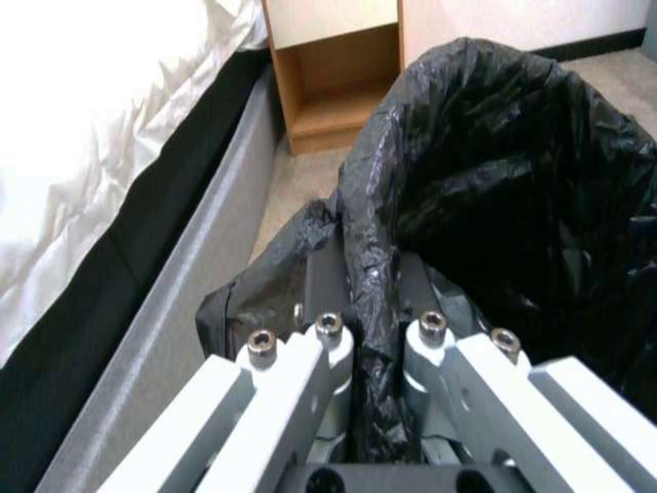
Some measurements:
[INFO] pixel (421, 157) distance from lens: 6 in
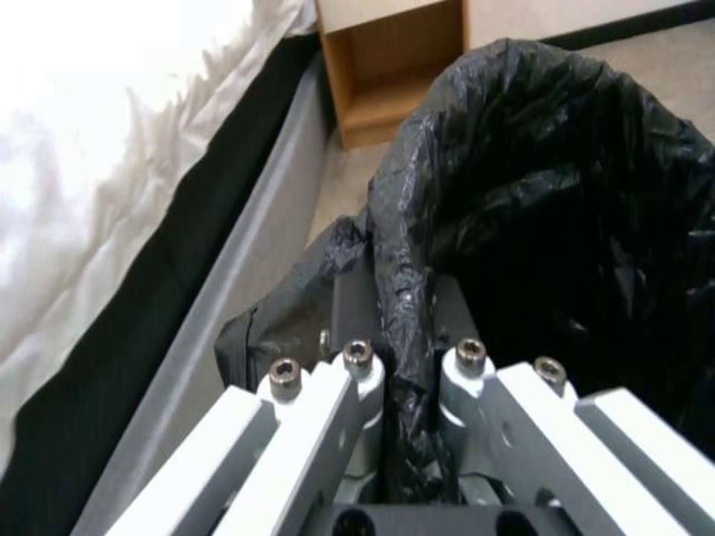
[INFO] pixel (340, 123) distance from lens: 45 in
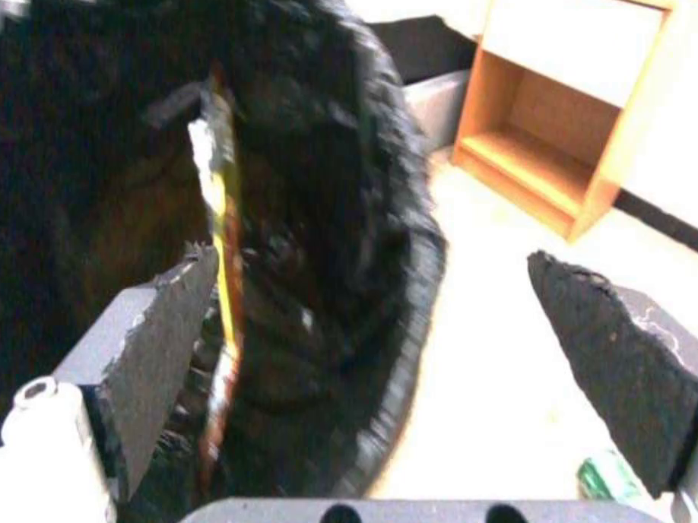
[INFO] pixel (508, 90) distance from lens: 48 in
